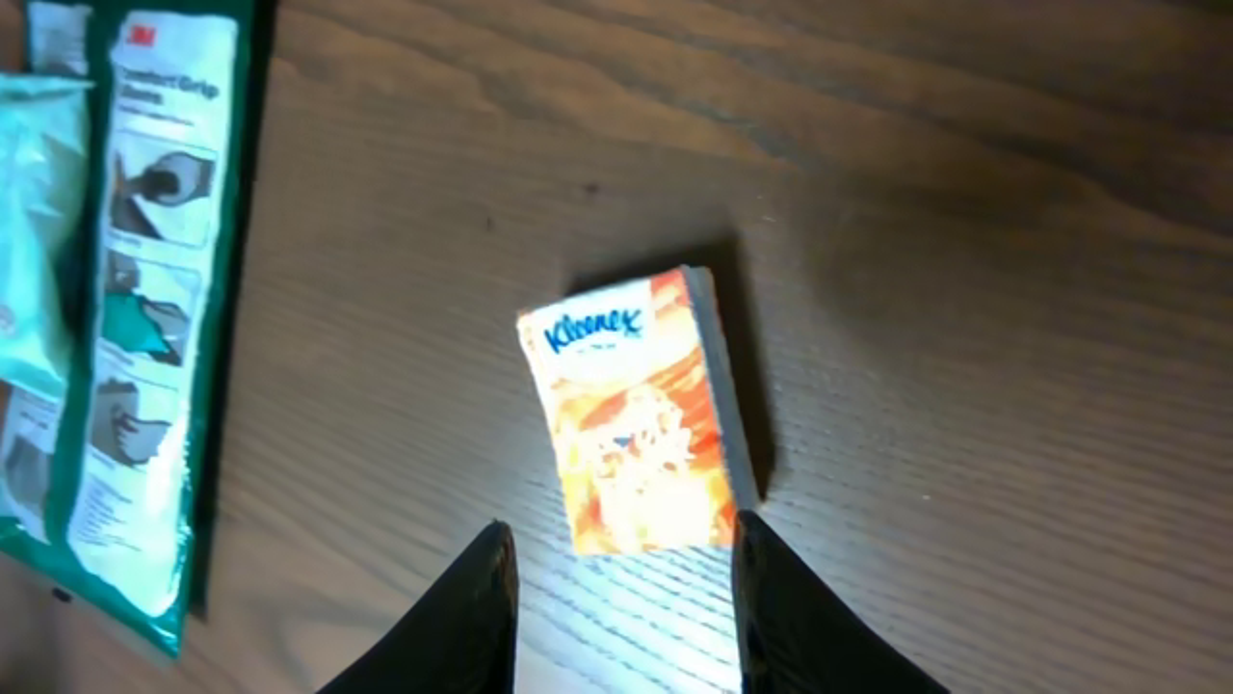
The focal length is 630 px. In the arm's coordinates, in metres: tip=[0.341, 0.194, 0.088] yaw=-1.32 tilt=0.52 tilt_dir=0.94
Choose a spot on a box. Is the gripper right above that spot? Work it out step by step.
Box: pixel (636, 413)
Going straight down, the gripper lands at: (705, 471)
Offset right in the image ≈ -0.019 m
Offset up in the image ≈ 0.014 m
Image right, in the arm's axes = (cos(yaw), sin(yaw)) = (cos(-1.32), sin(-1.32)) = (0.248, -0.969)
Image up, in the arm's axes = (-sin(yaw), cos(yaw)) = (0.969, 0.248)
Move = offset right × image right + offset up × image up = -0.019 × (0.248, -0.969) + 0.014 × (0.969, 0.248) = (0.009, 0.022) m
Goal = tip + move = (0.341, 0.194) + (0.009, 0.022) = (0.350, 0.216) m
Distance to move = √(0.009² + 0.022²) = 0.024 m
Lined up (within 0.02 m)? 0.024 ≥ 0.02, so no
